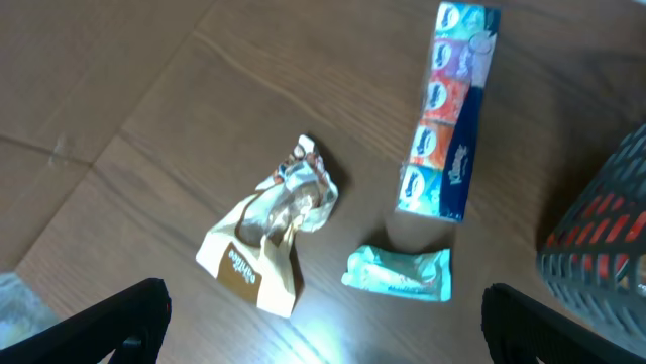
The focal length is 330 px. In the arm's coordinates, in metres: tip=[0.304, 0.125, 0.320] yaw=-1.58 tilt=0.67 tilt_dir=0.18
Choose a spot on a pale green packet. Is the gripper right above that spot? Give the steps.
Pale green packet: at (407, 276)
Going straight down, the gripper lands at: (359, 263)
Gap right in the picture ≈ 0.051 m
Gap up in the picture ≈ -0.014 m
Picture right, in the arm's axes = (cos(yaw), sin(yaw)) = (cos(-1.58), sin(-1.58)) = (-0.009, -1.000)
Picture up, in the arm's axes = (-sin(yaw), cos(yaw)) = (1.000, -0.009)
Move = gap right * picture right + gap up * picture up = 0.051 * (-0.009, -1.000) + (-0.014) * (1.000, -0.009) = (-0.014, -0.051) m
Goal = tip + move = (0.304, 0.125) + (-0.014, -0.051) = (0.290, 0.074) m
Length of the move = sqrt((-0.014)^2 + (-0.051)^2) = 0.053 m
Lined up (within 0.02 m)? 0.053 >= 0.02, so no
